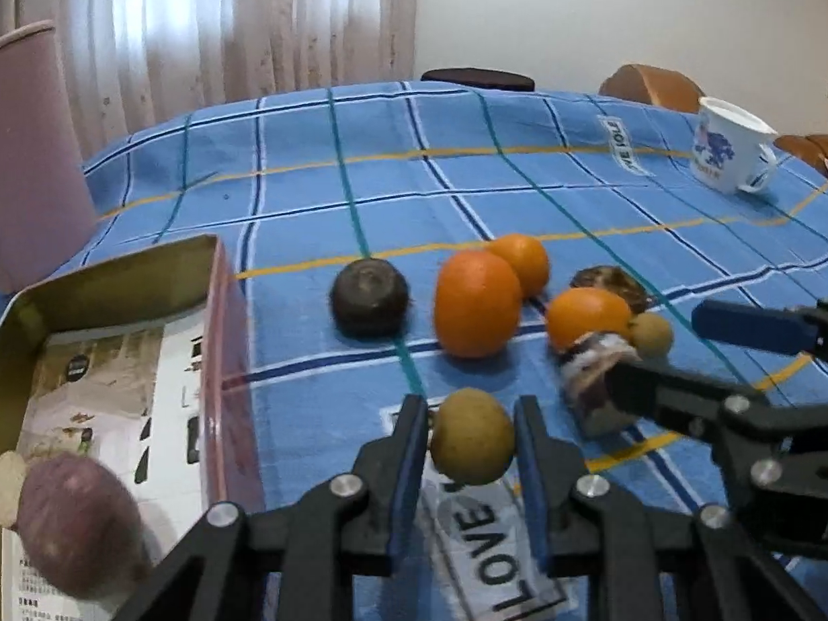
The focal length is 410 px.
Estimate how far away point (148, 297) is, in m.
0.172
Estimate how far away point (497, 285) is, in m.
0.167
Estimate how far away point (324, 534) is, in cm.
6.3
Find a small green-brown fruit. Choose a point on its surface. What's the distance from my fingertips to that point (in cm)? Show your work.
Where the fingertips would meet: pixel (469, 411), depth ≈ 13.1 cm
Small green-brown fruit: pixel (472, 437), depth ≈ 10.6 cm
Forward = object depth - fingertip depth = 10.6 - 13.1 = -2.5 cm
Right of the fingertips ≈ 0.1 cm
Down from the fingertips ≈ 0.1 cm
Distance = √(forward² + right² + down²) = √((-2.5)² + 0.1² + 0.1²) = 2.5 cm
